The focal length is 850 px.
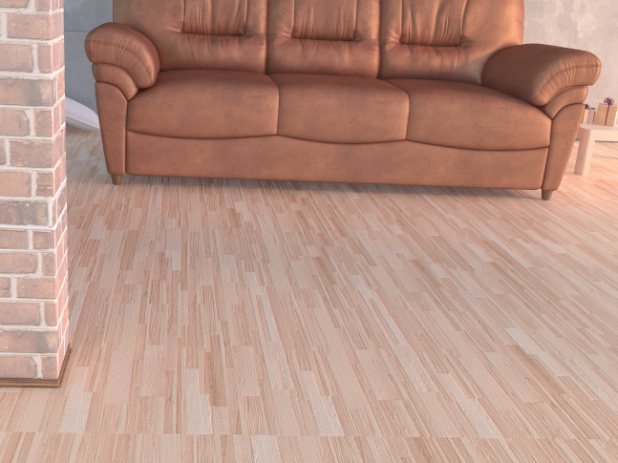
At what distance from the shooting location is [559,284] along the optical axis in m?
2.76

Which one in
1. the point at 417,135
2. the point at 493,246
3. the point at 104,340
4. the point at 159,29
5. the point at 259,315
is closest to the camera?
the point at 104,340

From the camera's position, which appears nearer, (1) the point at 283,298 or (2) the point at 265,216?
(1) the point at 283,298

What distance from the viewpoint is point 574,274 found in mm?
2877

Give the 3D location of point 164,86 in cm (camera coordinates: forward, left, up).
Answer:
(355, 61, 61)

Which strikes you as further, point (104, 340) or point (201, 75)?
point (201, 75)

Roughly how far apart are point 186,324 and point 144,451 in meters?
0.65

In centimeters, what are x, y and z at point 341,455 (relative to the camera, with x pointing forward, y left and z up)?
(162, -6, -43)

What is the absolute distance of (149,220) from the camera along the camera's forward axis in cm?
313

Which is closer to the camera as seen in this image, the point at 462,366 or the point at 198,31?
the point at 462,366

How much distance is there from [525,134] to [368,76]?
864 mm

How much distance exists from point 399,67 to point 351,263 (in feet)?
5.64

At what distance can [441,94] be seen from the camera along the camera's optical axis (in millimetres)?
3748

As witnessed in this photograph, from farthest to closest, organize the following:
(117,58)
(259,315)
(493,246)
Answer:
1. (117,58)
2. (493,246)
3. (259,315)

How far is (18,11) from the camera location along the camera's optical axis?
1.57 metres

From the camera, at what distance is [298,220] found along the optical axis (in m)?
3.29

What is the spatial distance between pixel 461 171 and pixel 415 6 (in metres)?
0.98

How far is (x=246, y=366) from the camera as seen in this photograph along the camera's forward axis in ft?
6.48

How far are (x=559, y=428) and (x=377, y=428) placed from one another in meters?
0.39

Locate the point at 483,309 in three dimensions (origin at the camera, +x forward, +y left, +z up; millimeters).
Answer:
(2479, -501, -227)

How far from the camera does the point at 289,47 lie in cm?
416

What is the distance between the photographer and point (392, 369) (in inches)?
79.7

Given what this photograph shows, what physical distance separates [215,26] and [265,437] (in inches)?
115
